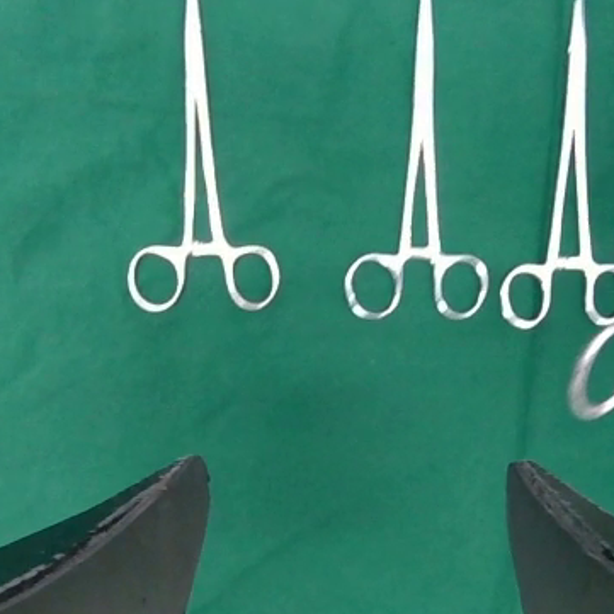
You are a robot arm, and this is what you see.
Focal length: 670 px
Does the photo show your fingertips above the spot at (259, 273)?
No.
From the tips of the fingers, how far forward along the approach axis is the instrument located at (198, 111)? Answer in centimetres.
Roughly 20.2 centimetres.
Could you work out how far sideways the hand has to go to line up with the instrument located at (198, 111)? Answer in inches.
Left by 3.1 inches.
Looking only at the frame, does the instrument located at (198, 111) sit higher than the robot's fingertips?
Yes.
